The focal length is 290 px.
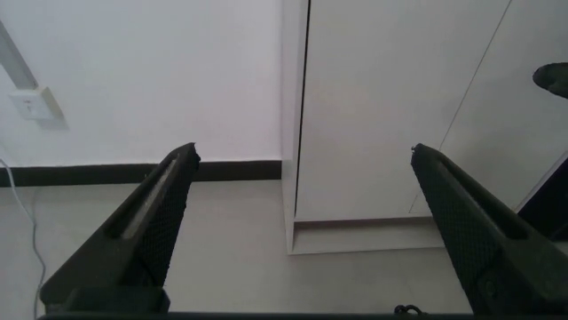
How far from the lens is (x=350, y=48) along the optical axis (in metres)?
0.39

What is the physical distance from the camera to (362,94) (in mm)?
439

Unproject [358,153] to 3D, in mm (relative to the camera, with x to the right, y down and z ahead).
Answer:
(137, -18, 516)

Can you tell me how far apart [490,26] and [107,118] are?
32.01 inches

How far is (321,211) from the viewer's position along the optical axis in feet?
2.00

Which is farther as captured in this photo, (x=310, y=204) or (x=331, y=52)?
(x=310, y=204)

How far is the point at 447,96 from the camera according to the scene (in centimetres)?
45.3

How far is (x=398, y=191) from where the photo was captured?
595mm

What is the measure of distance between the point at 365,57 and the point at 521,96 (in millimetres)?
280

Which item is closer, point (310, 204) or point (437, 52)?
point (437, 52)

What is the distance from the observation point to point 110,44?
2.071 ft

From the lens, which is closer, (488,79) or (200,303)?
(488,79)

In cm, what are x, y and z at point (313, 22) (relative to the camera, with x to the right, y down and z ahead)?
(4.1, -17.8, 36.5)

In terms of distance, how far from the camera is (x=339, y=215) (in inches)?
24.67

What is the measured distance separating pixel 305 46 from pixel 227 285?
547mm

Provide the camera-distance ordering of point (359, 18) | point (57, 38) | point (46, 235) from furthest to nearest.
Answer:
point (46, 235) > point (57, 38) > point (359, 18)

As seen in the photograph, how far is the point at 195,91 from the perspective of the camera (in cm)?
71.2

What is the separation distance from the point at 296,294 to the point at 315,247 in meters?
0.12

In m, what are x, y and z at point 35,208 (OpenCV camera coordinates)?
(-0.682, 0.125, 0.799)

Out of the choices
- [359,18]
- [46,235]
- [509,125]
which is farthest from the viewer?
[46,235]

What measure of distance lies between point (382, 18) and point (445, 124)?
0.746 ft

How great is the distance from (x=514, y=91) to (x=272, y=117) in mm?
509

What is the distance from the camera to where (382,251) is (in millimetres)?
745
